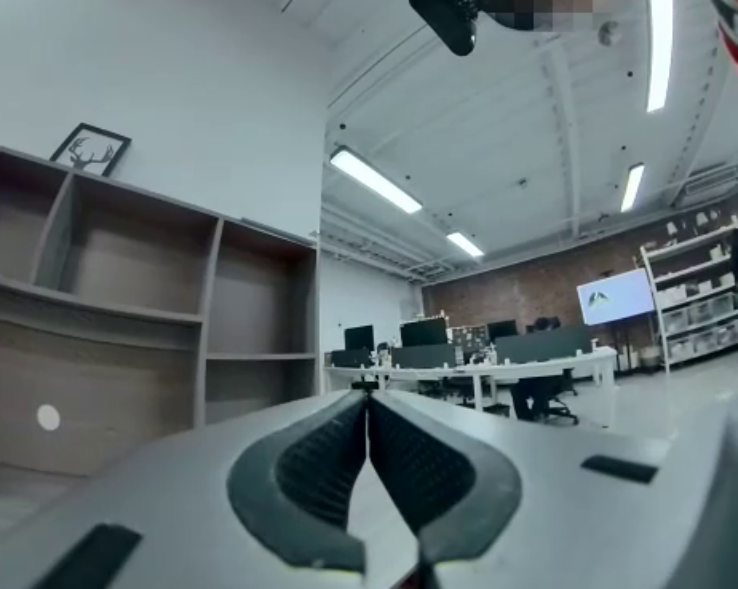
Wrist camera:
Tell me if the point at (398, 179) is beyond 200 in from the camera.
no
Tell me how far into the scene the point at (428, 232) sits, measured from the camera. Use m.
3.735 m
